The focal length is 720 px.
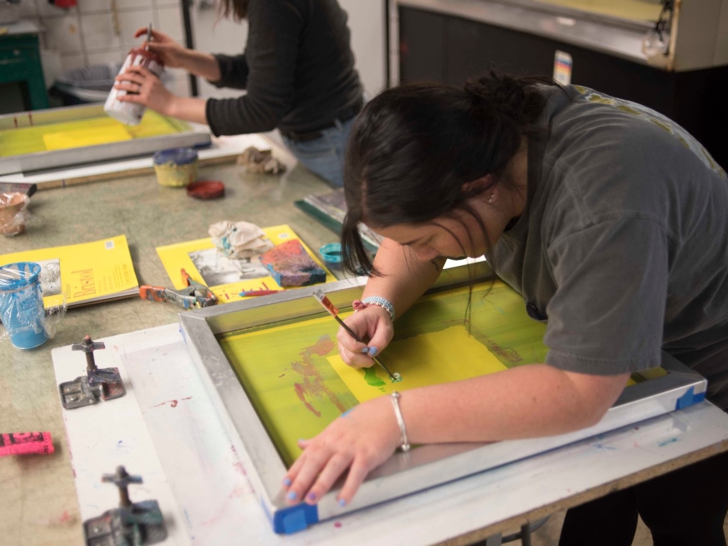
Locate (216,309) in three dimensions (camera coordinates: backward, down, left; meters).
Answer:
(-1.25, 0.06, 0.26)

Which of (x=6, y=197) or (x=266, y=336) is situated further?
(x=6, y=197)

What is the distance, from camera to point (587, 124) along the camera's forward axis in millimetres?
942

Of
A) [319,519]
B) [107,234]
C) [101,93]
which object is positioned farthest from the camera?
[101,93]

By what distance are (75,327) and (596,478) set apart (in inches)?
39.0

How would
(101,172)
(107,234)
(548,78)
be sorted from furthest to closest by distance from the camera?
(101,172) → (107,234) → (548,78)

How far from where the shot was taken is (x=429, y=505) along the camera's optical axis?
35.0 inches

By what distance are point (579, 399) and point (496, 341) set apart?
325mm

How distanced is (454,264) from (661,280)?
610 mm

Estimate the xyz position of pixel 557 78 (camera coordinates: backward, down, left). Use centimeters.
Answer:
(-332, -91, -90)

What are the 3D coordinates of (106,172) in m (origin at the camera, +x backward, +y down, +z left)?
(-2.13, -0.30, 0.76)

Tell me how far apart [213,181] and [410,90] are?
1250 mm

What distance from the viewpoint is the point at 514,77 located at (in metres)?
1.05

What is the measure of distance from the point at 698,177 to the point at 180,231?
4.10ft

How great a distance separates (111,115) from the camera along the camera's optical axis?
1.97m

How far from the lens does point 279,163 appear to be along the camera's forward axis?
2.19m

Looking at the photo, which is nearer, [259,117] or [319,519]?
[319,519]

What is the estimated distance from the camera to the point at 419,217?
36.1 inches

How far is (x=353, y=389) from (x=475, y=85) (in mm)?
483

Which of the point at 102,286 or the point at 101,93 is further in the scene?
the point at 101,93

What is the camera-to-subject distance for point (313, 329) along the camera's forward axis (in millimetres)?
1260

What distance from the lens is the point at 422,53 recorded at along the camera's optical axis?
14.8 ft

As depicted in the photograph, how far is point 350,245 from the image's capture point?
46.3 inches
